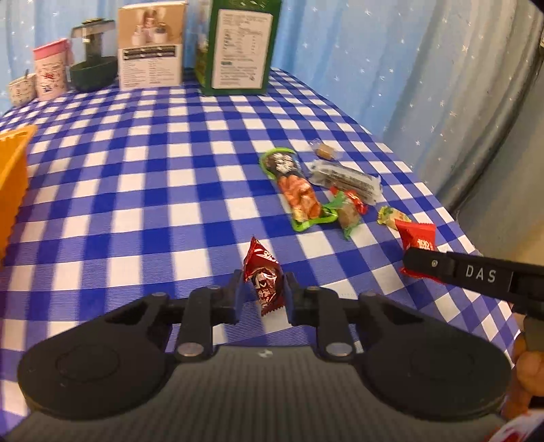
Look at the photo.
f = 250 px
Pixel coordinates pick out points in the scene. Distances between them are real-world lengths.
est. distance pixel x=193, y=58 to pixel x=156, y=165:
43.7 cm
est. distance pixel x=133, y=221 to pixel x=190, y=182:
7.7 cm
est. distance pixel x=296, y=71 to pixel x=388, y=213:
66.2 cm
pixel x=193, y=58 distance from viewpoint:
54.1 cm
